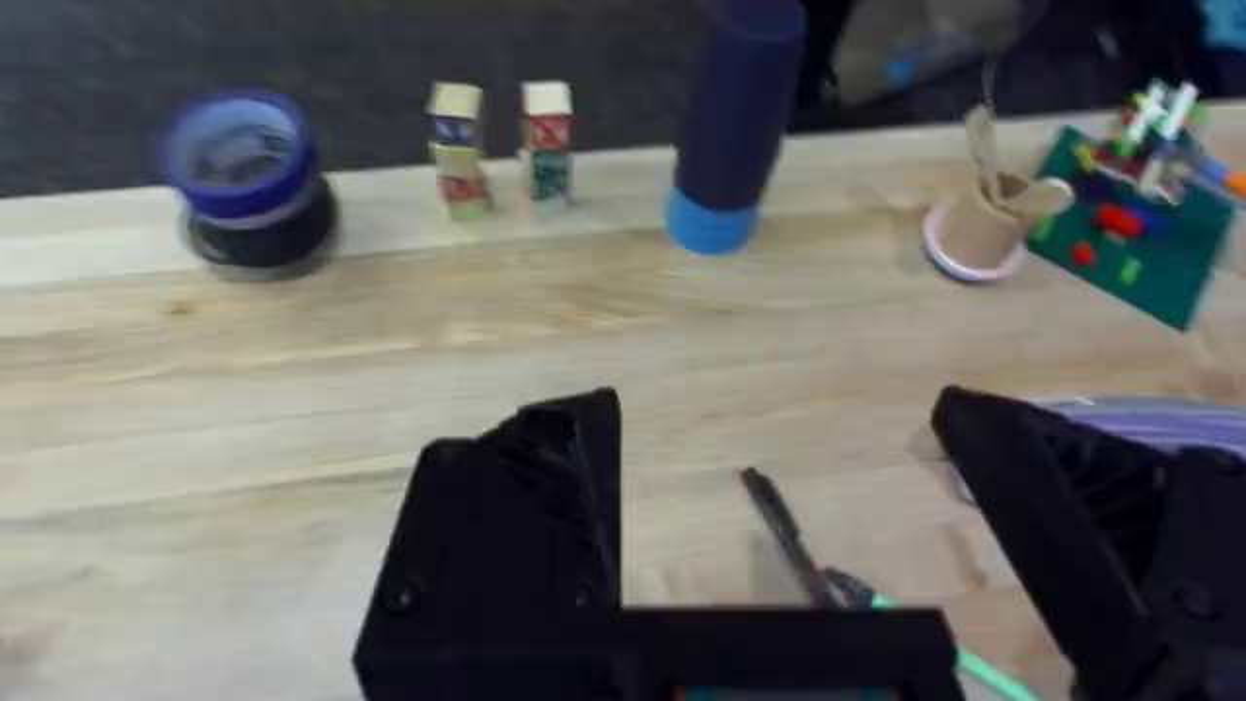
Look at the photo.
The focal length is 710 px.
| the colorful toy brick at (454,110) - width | 4 cm. |
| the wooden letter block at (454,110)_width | 4 cm. |
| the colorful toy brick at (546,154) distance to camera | 52 cm. |
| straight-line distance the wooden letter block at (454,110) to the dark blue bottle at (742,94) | 19 cm. |
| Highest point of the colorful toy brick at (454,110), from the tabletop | 12 cm. |
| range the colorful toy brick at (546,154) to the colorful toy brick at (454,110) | 7 cm. |
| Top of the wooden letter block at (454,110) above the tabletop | 12 cm. |
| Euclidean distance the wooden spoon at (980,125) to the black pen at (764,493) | 31 cm. |
